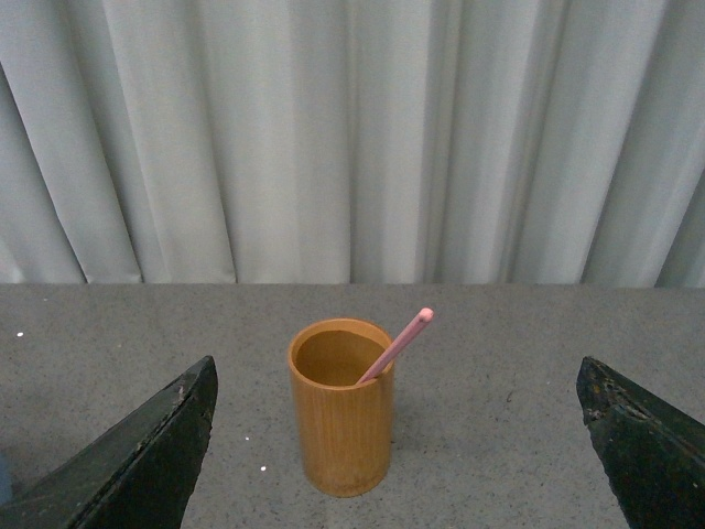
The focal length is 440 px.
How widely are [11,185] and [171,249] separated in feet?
0.705

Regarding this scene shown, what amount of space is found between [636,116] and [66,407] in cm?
76.9

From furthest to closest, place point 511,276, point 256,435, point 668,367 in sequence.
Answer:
point 511,276 → point 668,367 → point 256,435

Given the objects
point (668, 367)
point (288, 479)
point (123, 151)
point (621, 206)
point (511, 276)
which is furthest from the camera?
point (511, 276)

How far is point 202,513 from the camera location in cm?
35.9

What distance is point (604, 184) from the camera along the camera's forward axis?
586 millimetres

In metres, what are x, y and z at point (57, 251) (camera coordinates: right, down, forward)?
(-0.427, -0.026, 0.629)

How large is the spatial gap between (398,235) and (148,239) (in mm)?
364

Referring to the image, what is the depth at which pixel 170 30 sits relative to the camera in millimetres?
483

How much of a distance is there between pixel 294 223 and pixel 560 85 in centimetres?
39.6

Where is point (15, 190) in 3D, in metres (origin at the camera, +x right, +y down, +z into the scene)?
(-0.448, -0.106, 0.577)

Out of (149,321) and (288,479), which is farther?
(149,321)

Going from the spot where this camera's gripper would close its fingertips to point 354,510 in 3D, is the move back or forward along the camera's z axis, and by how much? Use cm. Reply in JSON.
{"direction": "forward", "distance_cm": 26.1}

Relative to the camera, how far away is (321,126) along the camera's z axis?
54.0 centimetres

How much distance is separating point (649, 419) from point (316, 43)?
51.2cm

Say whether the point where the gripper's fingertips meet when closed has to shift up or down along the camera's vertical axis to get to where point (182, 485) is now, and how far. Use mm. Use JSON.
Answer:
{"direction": "down", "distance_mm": 19}

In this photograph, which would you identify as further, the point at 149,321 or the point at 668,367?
the point at 149,321

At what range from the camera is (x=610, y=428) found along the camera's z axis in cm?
8.8

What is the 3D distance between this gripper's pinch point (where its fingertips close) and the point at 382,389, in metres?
0.232

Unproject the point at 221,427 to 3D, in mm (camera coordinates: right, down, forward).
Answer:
(-130, 156, 433)

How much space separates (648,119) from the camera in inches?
22.74

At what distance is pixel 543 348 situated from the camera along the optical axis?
1.751ft

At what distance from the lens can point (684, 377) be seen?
0.494m

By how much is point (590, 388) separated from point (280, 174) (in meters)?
0.530

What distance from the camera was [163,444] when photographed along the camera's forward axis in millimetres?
76

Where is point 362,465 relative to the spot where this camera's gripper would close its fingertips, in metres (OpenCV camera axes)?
(0.000, 0.136, 0.252)

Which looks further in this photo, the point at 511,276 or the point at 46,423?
the point at 511,276
